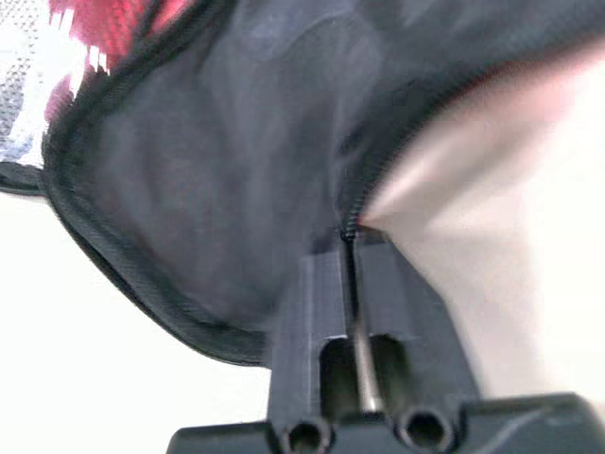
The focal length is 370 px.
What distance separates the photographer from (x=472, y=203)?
102mm

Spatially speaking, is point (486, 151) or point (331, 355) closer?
point (331, 355)

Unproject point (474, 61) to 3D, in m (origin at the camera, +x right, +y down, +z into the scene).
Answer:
(0.046, -0.043, 0.096)

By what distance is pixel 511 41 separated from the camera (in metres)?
0.10

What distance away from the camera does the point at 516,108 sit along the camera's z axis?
0.10 m

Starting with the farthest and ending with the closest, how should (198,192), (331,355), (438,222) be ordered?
(198,192), (438,222), (331,355)

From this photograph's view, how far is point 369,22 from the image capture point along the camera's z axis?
0.11 m

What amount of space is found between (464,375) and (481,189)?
0.198 ft

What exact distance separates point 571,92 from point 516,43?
0.02 m

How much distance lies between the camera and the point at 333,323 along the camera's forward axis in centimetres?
6.5

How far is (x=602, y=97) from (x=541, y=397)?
0.10 meters

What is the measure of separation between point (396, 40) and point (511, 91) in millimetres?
34

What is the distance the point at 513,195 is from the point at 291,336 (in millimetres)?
75

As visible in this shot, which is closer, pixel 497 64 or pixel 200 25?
pixel 497 64

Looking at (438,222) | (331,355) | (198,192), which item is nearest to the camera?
(331,355)

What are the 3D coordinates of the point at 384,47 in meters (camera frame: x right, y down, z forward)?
(0.024, -0.050, 0.104)

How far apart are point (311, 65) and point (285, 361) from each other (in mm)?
90

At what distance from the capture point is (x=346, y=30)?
0.371ft

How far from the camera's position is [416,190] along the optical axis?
9.5 cm

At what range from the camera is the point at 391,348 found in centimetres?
6.1

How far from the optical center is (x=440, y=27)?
101mm

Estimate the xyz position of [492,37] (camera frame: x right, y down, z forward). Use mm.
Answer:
(51, -50, 97)
